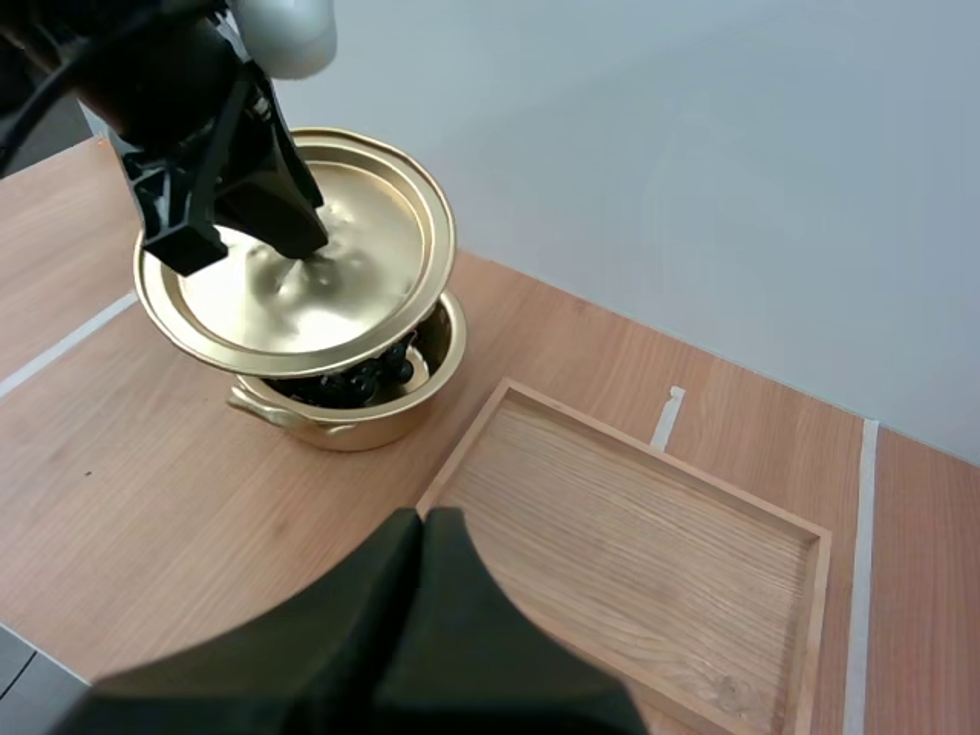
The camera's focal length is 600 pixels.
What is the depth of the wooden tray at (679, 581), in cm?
36.4
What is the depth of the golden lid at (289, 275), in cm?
33.9
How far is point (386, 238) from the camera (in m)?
0.35
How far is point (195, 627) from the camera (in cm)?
34.1
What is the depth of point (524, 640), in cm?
6.5
